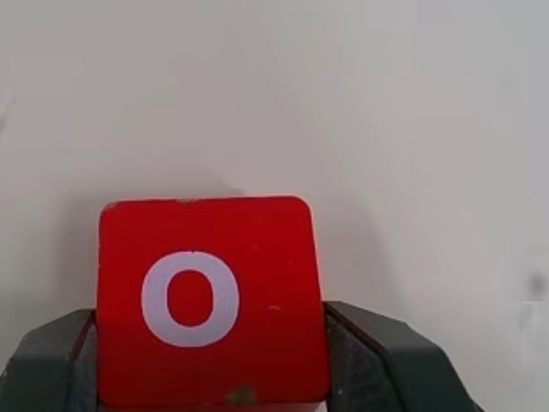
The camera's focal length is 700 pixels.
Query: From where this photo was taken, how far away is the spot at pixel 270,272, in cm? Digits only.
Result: 9.8
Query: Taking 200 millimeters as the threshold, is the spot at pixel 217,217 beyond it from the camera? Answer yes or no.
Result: no
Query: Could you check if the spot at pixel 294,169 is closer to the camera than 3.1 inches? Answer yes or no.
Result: no
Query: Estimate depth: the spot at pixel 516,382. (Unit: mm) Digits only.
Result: 122
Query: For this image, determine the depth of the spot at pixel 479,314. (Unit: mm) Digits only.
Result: 125
